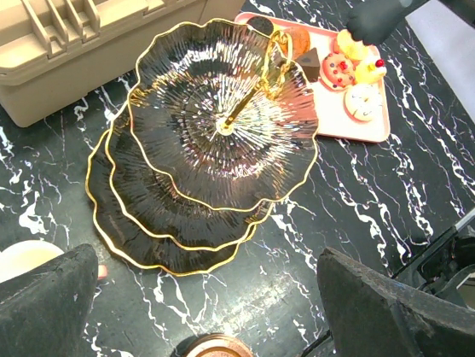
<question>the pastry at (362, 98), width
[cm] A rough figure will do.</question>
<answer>7 centimeters.</answer>
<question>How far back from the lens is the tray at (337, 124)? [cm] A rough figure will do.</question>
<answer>66 centimeters.</answer>
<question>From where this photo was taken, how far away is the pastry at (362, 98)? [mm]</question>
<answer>669 millimeters.</answer>
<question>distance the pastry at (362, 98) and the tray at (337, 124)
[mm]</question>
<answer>69 millimeters.</answer>
